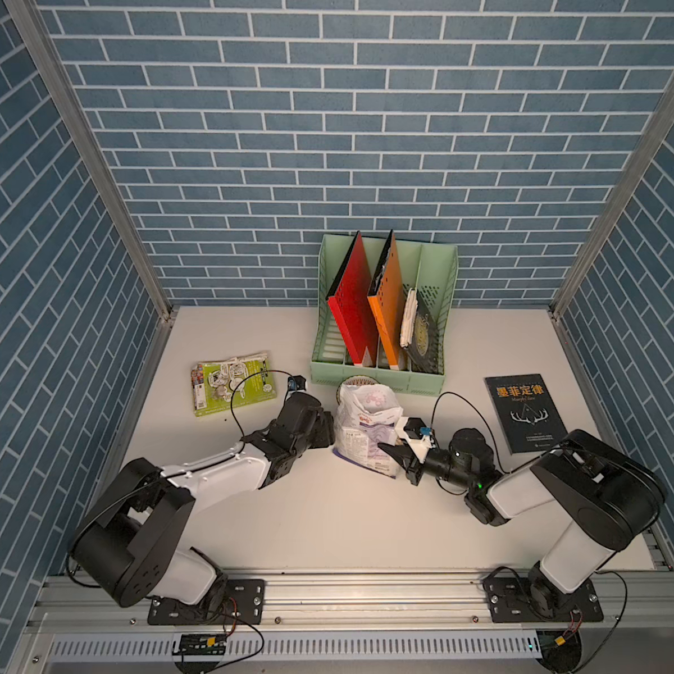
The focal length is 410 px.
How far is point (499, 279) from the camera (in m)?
1.198
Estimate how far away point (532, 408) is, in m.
1.007
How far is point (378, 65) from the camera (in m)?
0.779
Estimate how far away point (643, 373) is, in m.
0.931
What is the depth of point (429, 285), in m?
1.095
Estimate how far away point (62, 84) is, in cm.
78.5
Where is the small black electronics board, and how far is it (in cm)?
(208, 642), 72.4 cm
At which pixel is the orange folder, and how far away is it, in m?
(388, 310), 0.925 m
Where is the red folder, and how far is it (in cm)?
(352, 308), 86.4 cm
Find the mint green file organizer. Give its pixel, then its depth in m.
(432, 267), 1.050 m
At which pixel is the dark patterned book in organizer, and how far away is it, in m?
(424, 355), 0.995 m
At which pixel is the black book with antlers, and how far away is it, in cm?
(530, 422), 98.5 cm
